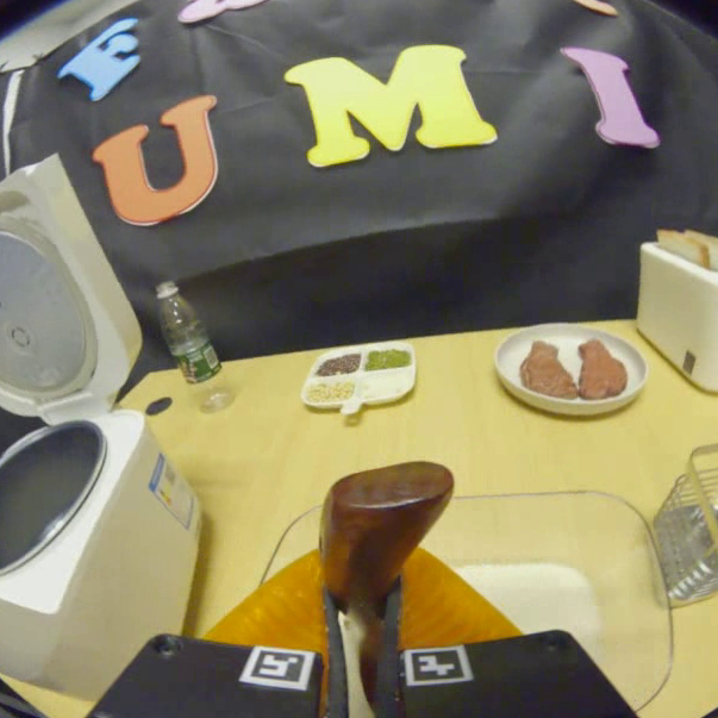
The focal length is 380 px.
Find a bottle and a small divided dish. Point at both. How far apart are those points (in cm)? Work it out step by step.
Bottle: pixel (187, 341), depth ≈ 50.3 cm
Small divided dish: pixel (362, 373), depth ≈ 55.2 cm
Gap across the image ≈ 25.4 cm
Depth gap = 55.2 - 50.3 = 4.9 cm
Total distance = √(gap across the image² + depth gap²) = √(25.4² + 4.9²) = 25.9 cm
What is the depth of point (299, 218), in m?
0.645
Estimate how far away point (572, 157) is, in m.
0.489
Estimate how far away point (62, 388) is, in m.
0.287
